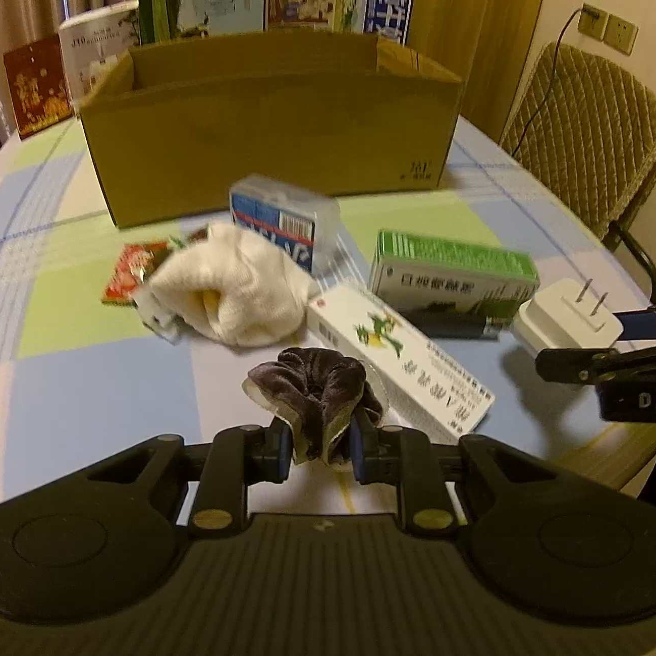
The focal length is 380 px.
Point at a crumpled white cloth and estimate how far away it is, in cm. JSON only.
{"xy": [232, 288], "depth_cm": 20.6}
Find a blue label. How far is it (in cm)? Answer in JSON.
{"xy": [278, 222], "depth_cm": 27.0}
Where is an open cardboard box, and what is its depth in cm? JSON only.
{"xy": [273, 147], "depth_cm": 29.7}
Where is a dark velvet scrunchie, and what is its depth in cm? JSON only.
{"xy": [313, 384], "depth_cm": 14.3}
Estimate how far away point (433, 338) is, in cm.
26.5
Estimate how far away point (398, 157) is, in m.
0.341
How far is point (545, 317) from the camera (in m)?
0.189
